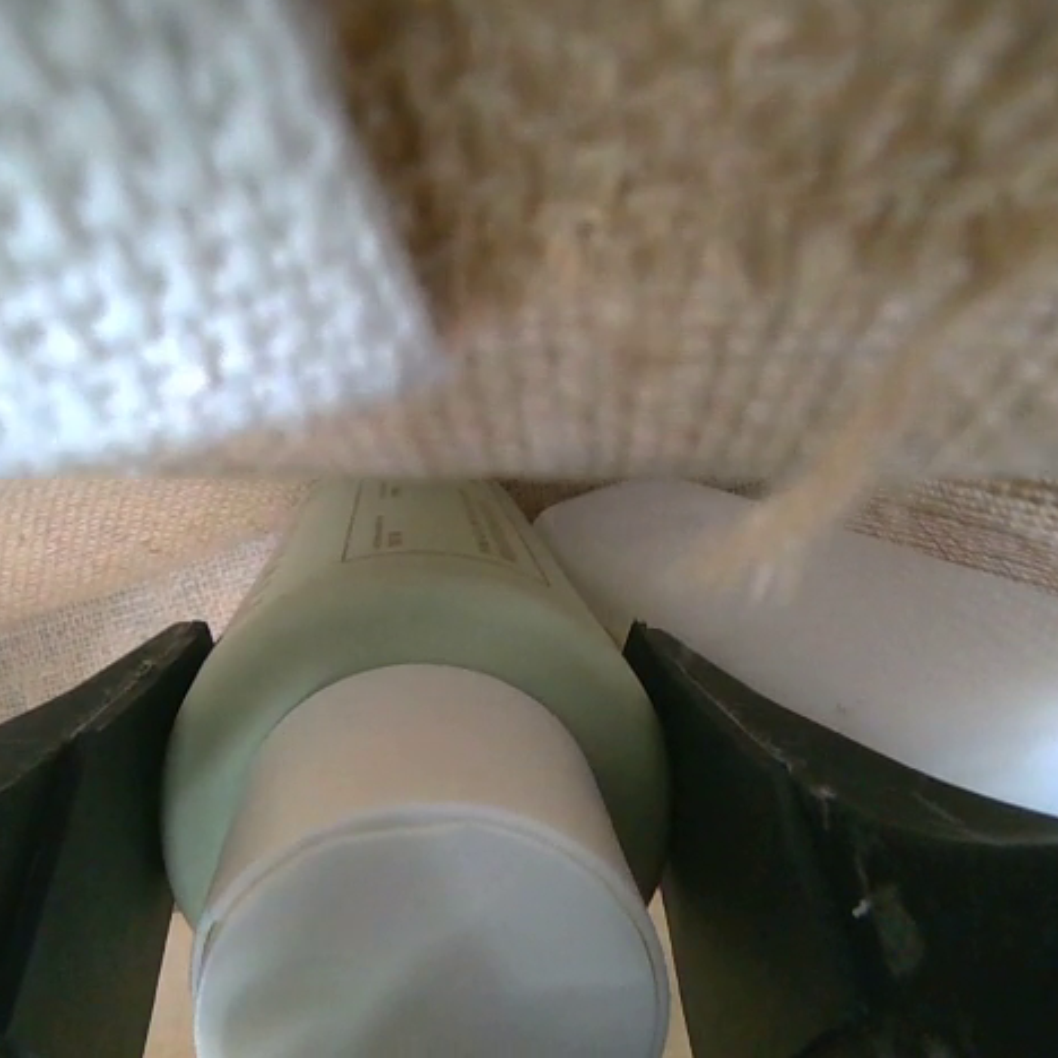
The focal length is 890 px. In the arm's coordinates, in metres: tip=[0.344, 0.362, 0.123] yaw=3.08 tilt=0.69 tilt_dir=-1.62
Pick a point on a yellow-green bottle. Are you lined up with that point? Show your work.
Yellow-green bottle: at (401, 629)
Spot straight below the gripper: (420, 631)
Offset right in the image ≈ -0.002 m
Offset up in the image ≈ 0.011 m
Image right, in the arm's axes = (cos(yaw), sin(yaw)) = (cos(3.08), sin(3.08)) = (-0.998, 0.062)
Image up, in the arm's axes = (-sin(yaw), cos(yaw)) = (-0.062, -0.998)
Move = offset right * image right + offset up * image up = -0.002 * (-0.998, 0.062) + 0.011 * (-0.062, -0.998) = (0.001, -0.011) m
Target = tip + move = (0.344, 0.362) + (0.001, -0.011) = (0.345, 0.351) m
Distance to move = sqrt(0.001^2 + (-0.011)^2) = 0.011 m
Lined up (within 0.02 m)? 0.011 < 0.02, so yes
